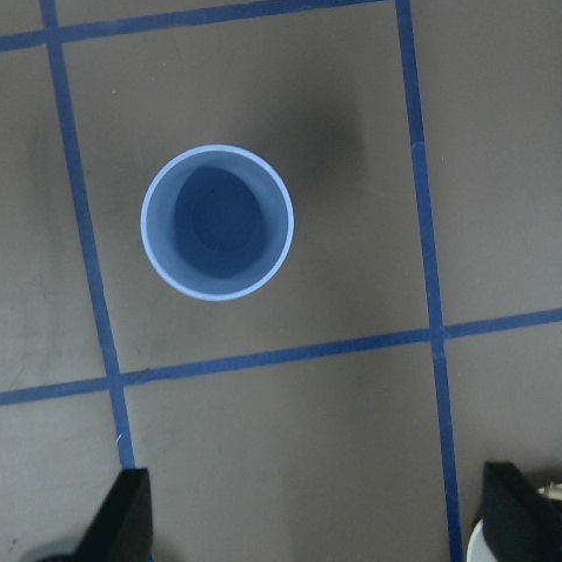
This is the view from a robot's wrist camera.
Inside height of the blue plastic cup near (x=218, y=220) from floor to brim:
10.1 cm
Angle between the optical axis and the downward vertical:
9 degrees
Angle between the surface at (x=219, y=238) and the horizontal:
2 degrees
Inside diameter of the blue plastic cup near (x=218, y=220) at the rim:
7.3 cm
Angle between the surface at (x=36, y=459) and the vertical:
90 degrees
